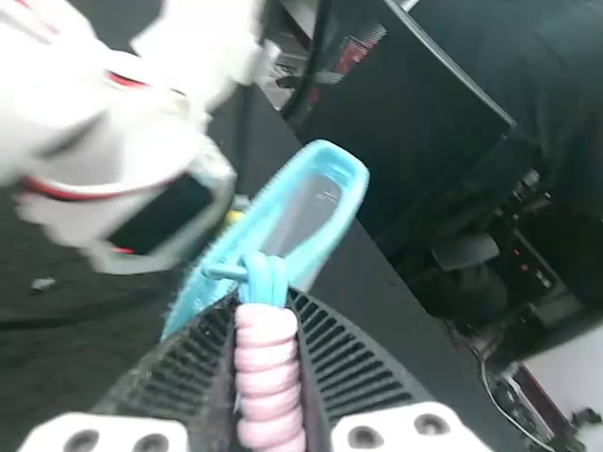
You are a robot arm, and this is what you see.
<question>Camera-to-point at [197, 395] range?</question>
<answer>The camera is 8.6 centimetres from the point at [197, 395].</answer>
<question>Which is nearest the camera out of the point at [269, 308] and the point at [82, 424]?</question>
<answer>That would be the point at [82, 424].</answer>
<question>Camera-to-point at [52, 294] range?</question>
<answer>30.0 centimetres or so.</answer>
<question>Guess how far the point at [422, 85] is from the lens.</question>
<answer>Depth: 62.1 centimetres.</answer>
